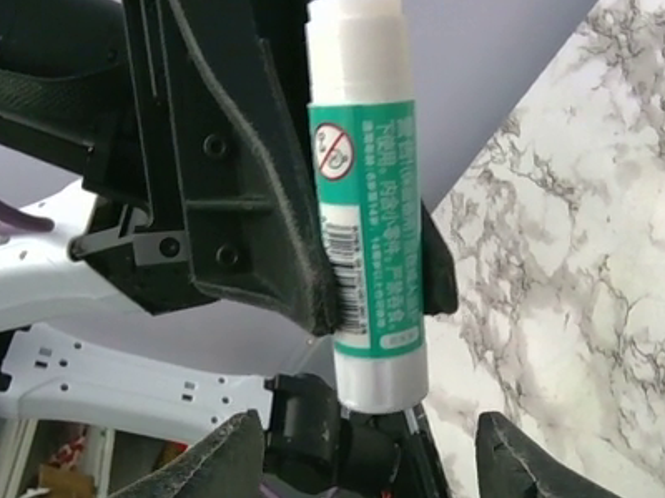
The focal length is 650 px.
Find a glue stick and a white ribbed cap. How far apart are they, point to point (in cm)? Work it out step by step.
Glue stick: pixel (363, 126), depth ≈ 11.0 cm
White ribbed cap: pixel (356, 29), depth ≈ 10.6 cm
Difference across the image ≈ 1.5 cm
Depth difference = 11.0 − 10.6 = 0.4 cm
Total distance = √(difference across the image² + depth difference²) = √(1.5² + 0.4²) = 1.6 cm
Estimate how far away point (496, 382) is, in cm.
55.0
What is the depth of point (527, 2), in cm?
64.8
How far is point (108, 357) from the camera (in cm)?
48.7
